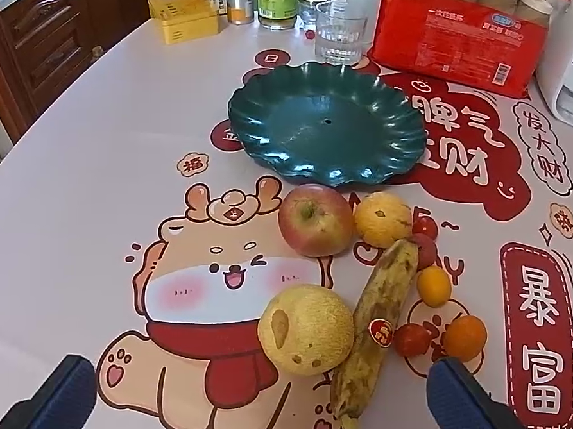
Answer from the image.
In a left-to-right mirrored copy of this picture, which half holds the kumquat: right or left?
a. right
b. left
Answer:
b.
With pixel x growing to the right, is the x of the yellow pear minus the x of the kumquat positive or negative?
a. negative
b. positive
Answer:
a.
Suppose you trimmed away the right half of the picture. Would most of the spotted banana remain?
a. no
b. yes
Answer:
a.
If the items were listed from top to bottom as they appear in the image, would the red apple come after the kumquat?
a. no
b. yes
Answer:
a.
